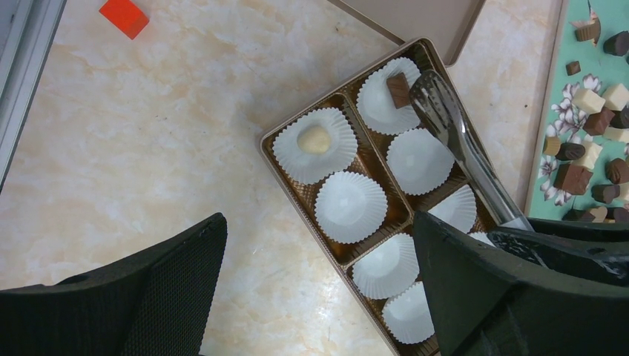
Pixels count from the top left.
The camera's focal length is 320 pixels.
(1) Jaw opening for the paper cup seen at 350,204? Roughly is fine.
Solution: 8 cm
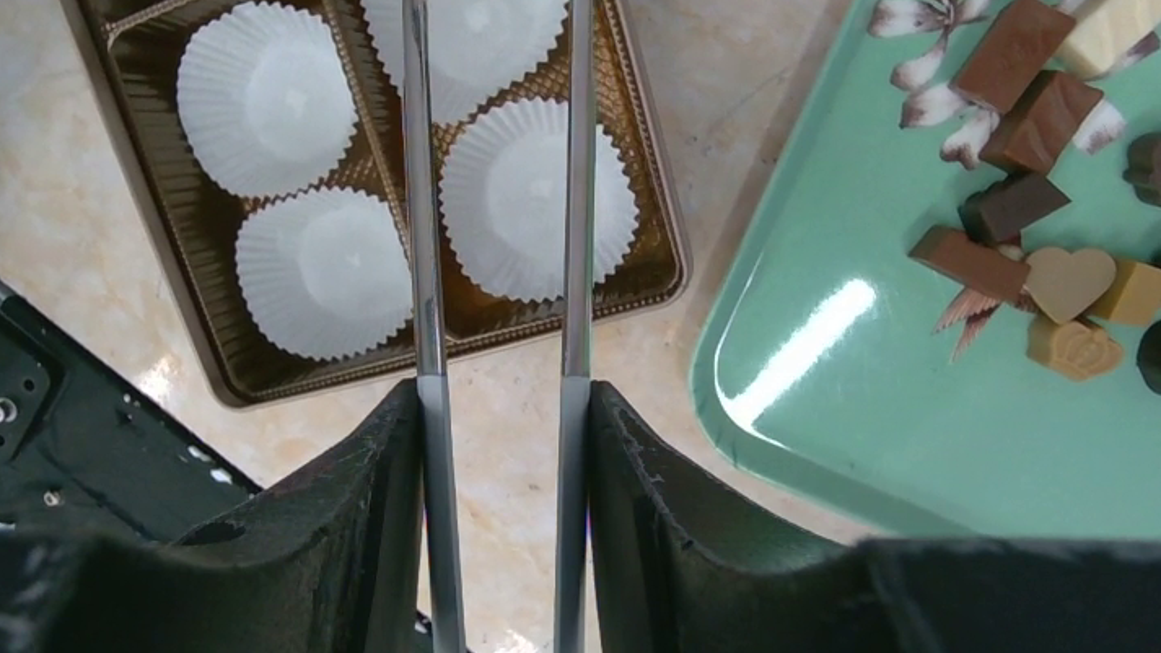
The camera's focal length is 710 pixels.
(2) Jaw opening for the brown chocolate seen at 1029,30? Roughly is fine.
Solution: 2 cm
